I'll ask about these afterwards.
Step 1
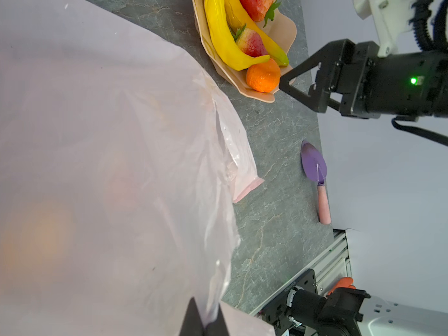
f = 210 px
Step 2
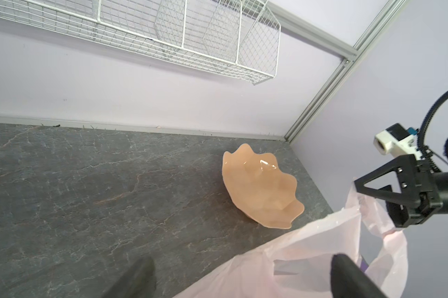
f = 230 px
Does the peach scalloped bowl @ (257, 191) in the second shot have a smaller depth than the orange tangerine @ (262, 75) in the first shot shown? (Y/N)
N
